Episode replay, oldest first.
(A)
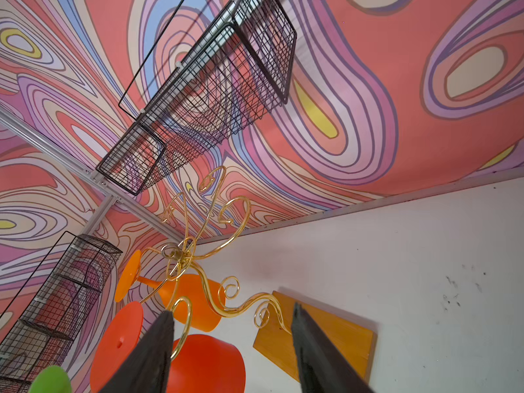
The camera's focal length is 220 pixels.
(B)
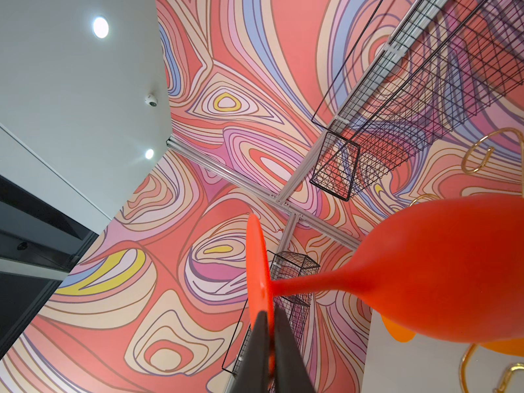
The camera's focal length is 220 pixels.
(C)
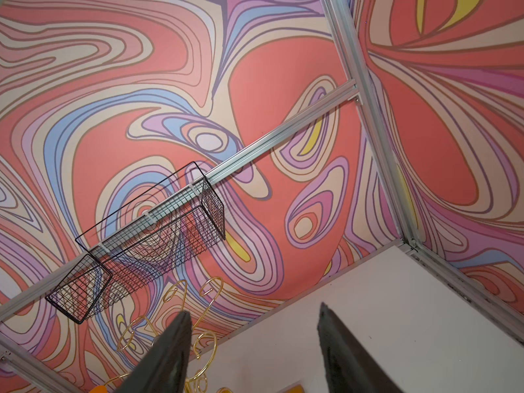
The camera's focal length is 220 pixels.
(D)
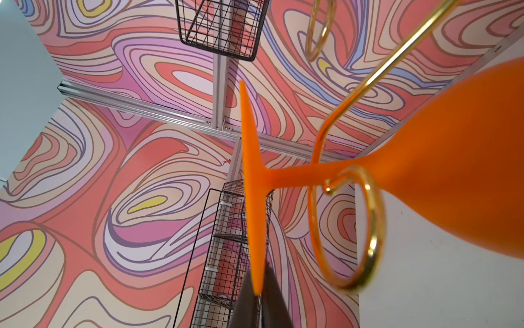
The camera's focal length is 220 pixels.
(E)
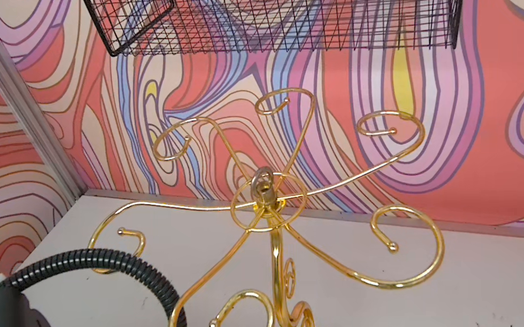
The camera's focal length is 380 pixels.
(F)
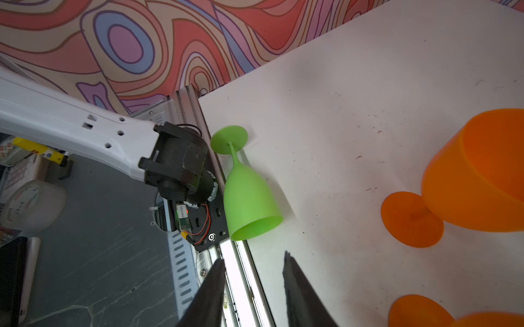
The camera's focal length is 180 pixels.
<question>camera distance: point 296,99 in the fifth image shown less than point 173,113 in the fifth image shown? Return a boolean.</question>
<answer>true</answer>
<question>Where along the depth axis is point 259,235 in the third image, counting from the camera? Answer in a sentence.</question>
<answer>Along the camera's viewing axis, point 259,235 in the third image is 26.0 inches out.</answer>
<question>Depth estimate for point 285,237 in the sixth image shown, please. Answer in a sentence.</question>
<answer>Point 285,237 in the sixth image shown appears at a camera distance of 11.6 inches.</answer>
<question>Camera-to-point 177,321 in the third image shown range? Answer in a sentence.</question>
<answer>Measured from the camera, point 177,321 in the third image shown is 3.3 inches away.</answer>
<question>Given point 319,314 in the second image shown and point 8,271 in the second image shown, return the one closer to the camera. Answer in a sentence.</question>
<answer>Comparing point 319,314 in the second image shown and point 8,271 in the second image shown, the smaller distance from the camera belongs to point 319,314 in the second image shown.</answer>
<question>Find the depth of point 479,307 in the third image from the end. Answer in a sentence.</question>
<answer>Looking through the camera, point 479,307 in the third image from the end is about 12.7 inches away.</answer>
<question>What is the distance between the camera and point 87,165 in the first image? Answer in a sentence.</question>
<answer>Seen from the camera, point 87,165 in the first image lies at a depth of 27.6 inches.</answer>
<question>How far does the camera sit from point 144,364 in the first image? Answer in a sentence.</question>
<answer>The camera is separated from point 144,364 in the first image by 2.4 inches.</answer>
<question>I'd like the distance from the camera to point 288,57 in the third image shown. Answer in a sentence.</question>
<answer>Relative to the camera, point 288,57 in the third image shown sits at a depth of 20.1 inches.</answer>
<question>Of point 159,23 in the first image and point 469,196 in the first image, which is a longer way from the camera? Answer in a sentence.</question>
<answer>Of the two, point 159,23 in the first image and point 469,196 in the first image, the farther is point 469,196 in the first image.</answer>
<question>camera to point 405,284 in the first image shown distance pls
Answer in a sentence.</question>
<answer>The range from the camera to point 405,284 in the first image shown is 16.5 inches.</answer>
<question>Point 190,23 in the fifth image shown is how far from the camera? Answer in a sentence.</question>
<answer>The picture puts point 190,23 in the fifth image shown at a depth of 24.1 inches.</answer>
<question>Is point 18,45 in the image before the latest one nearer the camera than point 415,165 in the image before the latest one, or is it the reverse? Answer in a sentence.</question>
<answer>The nearer to the camera, of point 18,45 in the image before the latest one and point 415,165 in the image before the latest one, is point 415,165 in the image before the latest one.</answer>
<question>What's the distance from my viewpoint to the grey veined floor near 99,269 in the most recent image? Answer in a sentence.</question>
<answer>The grey veined floor near 99,269 in the most recent image lies at roughly 13.2 inches from the camera.</answer>
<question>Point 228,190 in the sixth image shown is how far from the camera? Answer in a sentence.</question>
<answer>The picture puts point 228,190 in the sixth image shown at a depth of 11.0 inches.</answer>
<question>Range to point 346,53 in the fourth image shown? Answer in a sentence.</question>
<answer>The estimated depth of point 346,53 in the fourth image shown from the camera is 17.8 inches.</answer>
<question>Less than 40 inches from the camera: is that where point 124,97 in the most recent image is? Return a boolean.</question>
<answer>true</answer>
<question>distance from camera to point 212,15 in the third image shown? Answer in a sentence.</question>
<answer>The camera is separated from point 212,15 in the third image shown by 18.5 inches.</answer>
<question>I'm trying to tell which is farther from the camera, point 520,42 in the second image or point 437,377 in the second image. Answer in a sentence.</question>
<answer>Of point 520,42 in the second image and point 437,377 in the second image, the camera is farther from point 437,377 in the second image.</answer>
